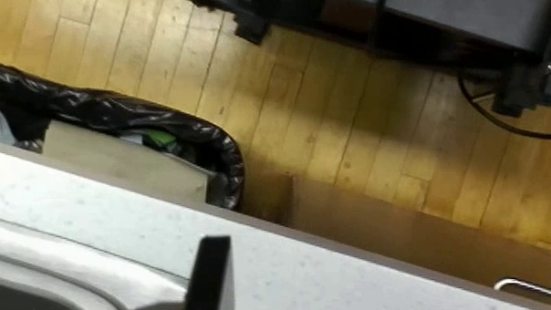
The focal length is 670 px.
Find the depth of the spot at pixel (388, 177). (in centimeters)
Around 128.2cm.
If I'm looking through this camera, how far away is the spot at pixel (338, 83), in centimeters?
It's 127.1cm away.
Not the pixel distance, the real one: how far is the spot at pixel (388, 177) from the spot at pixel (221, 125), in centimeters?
Just about 33.5cm.
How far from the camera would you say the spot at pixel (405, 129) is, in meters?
1.275m from the camera.
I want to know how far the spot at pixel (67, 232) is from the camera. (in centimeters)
About 36.4cm from the camera.
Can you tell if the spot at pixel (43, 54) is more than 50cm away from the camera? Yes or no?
Yes
